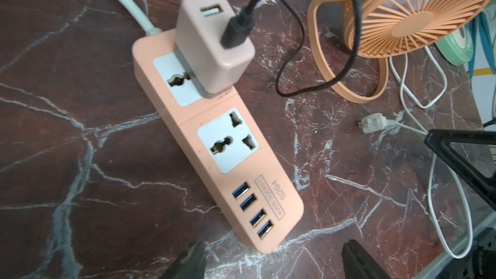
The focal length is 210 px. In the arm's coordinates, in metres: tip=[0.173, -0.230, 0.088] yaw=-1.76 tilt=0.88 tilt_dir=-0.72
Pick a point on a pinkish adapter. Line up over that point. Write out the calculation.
Pinkish adapter: at (214, 44)
Spot straight below the gripper: (220, 225)
Offset right in the image ≈ -0.032 m
Offset up in the image ≈ 0.092 m
Image right, in the arm's axes = (cos(yaw), sin(yaw)) = (cos(-1.76), sin(-1.76)) = (-0.188, -0.982)
Image up, in the arm's axes = (-sin(yaw), cos(yaw)) = (0.982, -0.188)
Move = offset right × image right + offset up × image up = -0.032 × (-0.188, -0.982) + 0.092 × (0.982, -0.188) = (0.096, 0.014) m
New position = tip + move = (0.173, -0.230) + (0.096, 0.014) = (0.269, -0.216) m
Distance to move = √(0.096² + 0.014²) = 0.097 m
Already lined up (within 0.02 m)? 0.097 ≥ 0.02, so no
